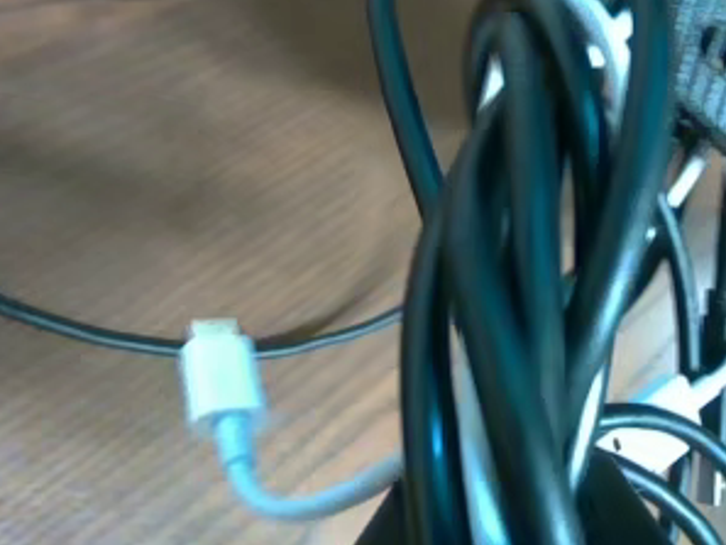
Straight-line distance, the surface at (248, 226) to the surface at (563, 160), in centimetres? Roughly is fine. 23 cm
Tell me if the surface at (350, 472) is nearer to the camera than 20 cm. no
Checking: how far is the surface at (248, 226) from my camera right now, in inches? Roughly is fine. 12 in
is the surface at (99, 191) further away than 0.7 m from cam no
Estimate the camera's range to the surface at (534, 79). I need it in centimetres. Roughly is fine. 8 cm
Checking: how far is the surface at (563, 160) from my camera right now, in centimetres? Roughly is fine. 8 cm
